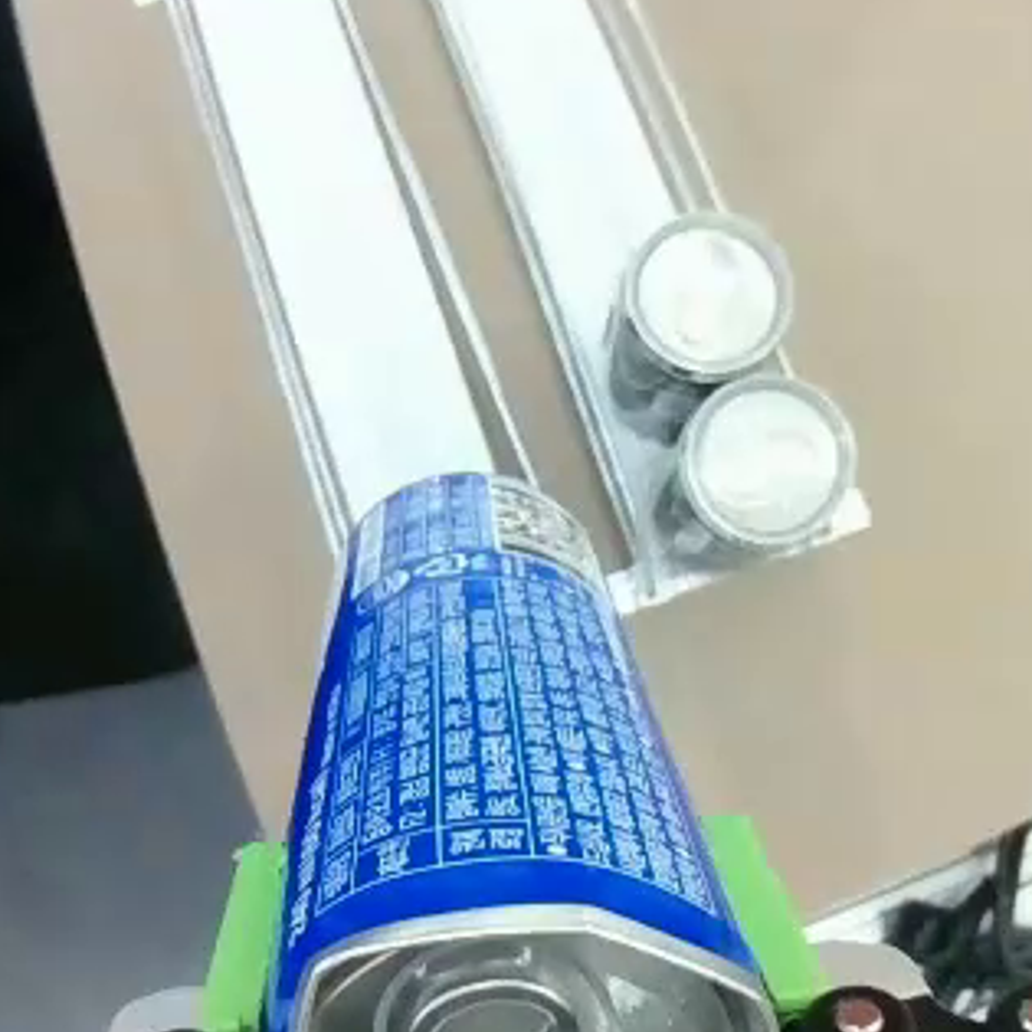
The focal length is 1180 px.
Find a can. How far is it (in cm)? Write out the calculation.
Position in the image: (702, 306)
Endpoints: (629, 258), (742, 372)
Apparent span = sqrt((742 - 629)^2 + (372 - 258)^2) = 161 px
Real span ≈ 5.2 cm
Depth = focal length * real span / apparent span = 1180 * 5.2 / 161 = 38.1 cm
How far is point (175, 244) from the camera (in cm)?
53.1
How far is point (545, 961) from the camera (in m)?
0.10
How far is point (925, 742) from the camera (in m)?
0.50
